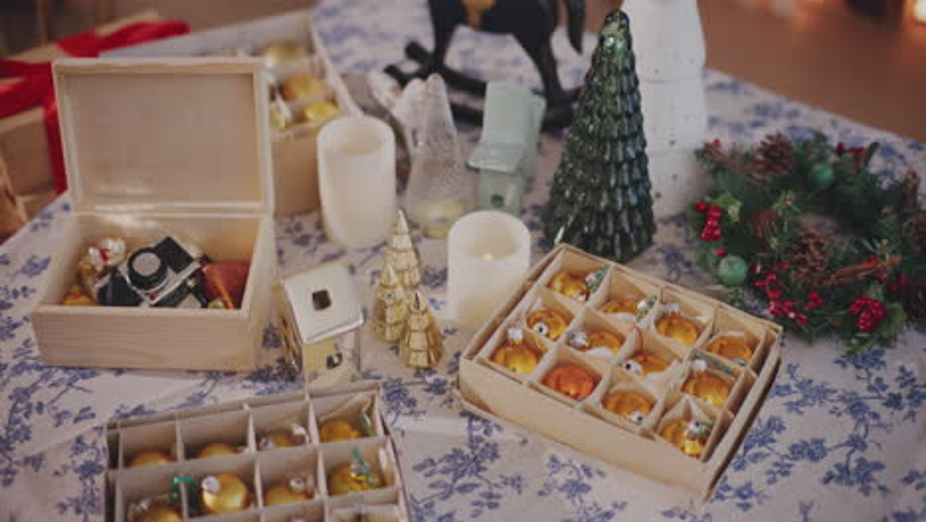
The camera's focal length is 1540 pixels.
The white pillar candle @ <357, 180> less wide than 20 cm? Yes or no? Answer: yes
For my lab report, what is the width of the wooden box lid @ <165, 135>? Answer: 19 cm
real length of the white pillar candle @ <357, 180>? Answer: 12 cm
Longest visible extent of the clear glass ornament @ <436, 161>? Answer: 15 cm
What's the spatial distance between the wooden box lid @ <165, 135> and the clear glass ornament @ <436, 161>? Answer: 26 cm
